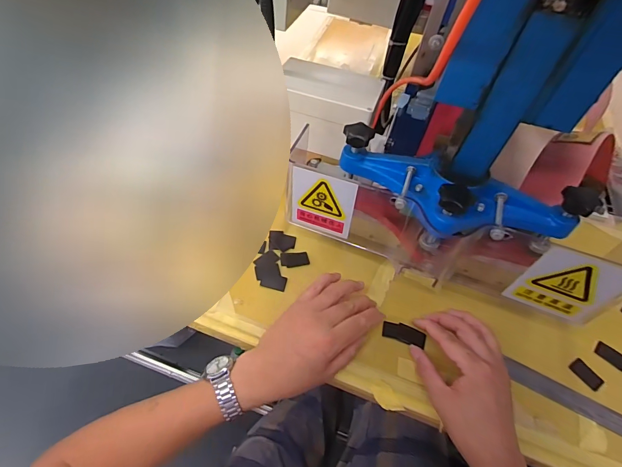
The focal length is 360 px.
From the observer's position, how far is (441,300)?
20.75 inches

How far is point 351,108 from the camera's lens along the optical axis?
497 millimetres

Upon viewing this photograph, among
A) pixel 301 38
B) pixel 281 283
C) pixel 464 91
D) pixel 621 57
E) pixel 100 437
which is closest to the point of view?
pixel 621 57

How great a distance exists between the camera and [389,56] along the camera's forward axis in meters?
0.660

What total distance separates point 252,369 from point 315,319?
0.093 metres

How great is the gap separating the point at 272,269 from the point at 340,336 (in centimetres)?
15.7

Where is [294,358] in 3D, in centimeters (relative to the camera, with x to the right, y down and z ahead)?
(-2.0, 13.9, 39.7)

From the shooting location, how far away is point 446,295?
0.531 meters

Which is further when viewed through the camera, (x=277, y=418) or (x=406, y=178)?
(x=277, y=418)

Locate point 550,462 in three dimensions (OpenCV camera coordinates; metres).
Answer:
(0.260, 0.251, 0.417)

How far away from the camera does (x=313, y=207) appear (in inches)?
18.22

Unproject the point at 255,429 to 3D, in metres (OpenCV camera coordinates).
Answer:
(-0.109, 0.381, 0.691)

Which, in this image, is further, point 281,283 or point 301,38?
point 301,38

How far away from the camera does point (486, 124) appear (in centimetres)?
35.1

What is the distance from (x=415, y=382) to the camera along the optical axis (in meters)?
0.437

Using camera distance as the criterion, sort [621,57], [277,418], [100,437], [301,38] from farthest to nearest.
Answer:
[301,38], [277,418], [100,437], [621,57]

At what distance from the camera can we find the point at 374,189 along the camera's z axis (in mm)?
480

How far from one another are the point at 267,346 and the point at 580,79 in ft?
1.269

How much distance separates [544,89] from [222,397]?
433 mm

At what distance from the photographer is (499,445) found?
14.44 inches

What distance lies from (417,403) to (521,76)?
34.9cm

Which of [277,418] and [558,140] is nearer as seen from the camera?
[558,140]

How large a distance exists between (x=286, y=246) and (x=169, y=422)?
0.273m
